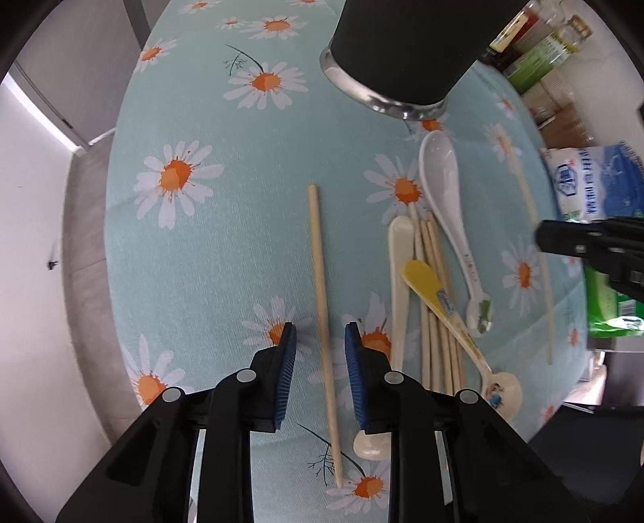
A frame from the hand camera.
Input: How much more depth does point column 476, row 185 have than point column 129, row 165? A rough figure will do. Tell me briefly.
Output: Roughly 44 millimeters farther from the camera.
Input: Estimate the real-world distance between point column 303, row 388 and point column 483, row 147. A rough figure will do. Tell me briefly.
Output: About 244 millimeters apart.
Input: Tell me the depth offset from point column 303, row 388 to point column 500, row 198. A rough figure will do. Tell me briefly.
Output: Around 43 millimeters deeper.
Input: depth of point column 210, row 90
A rough figure will do. Tell me briefly.
Output: The camera is 138 millimeters from point column 210, row 90.
Input: Tell me the distance from the viewpoint to point column 460, row 312. A rough figure will do. Tell me briefly.
Output: About 149 millimeters.
Input: Could you tell me how far apart point column 500, row 198 and point column 210, row 90 really are? A rough figure will do. Tell me briefly.
Output: Best guess: 254 millimeters.
